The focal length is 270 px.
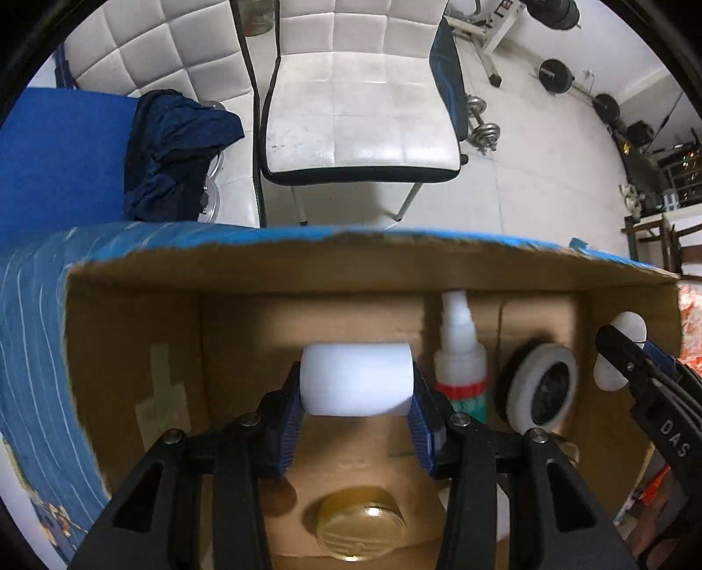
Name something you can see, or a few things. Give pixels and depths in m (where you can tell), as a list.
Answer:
- white chair seat (364, 132): 0.483 m
- gold lid (362, 531)

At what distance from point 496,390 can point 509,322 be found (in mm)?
51

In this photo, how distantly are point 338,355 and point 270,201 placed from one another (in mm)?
849

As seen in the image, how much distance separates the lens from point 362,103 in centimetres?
48.5

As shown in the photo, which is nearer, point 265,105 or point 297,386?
point 297,386

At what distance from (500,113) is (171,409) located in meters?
1.582

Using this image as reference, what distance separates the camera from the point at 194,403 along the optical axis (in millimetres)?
130

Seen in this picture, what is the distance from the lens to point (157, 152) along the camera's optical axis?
36.2 cm

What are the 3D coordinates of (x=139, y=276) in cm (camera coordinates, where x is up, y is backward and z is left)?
(0.7, -6.4, 6.6)

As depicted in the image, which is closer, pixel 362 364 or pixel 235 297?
pixel 362 364

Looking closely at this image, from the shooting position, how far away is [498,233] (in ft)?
3.124

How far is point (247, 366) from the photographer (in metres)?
0.153

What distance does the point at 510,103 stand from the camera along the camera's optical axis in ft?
3.312

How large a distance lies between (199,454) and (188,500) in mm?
16

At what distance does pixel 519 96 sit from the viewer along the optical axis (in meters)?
1.025

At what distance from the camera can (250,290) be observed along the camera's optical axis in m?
0.139

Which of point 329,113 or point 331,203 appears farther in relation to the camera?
point 331,203

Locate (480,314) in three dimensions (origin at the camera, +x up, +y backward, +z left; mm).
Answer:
(-12, -170, -87)
